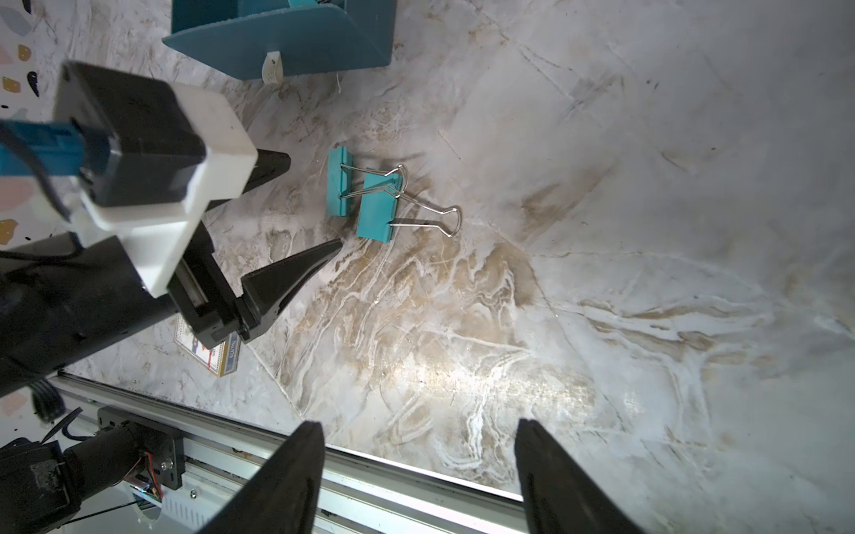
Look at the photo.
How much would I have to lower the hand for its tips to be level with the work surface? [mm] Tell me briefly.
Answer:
The drop is 131mm.
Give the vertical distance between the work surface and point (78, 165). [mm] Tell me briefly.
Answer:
It's 167mm up.
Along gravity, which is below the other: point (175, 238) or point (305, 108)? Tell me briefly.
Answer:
It's point (305, 108).
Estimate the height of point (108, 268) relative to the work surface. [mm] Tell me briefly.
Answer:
It's 143mm up.
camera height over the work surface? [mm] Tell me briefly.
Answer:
The camera is at 216mm.
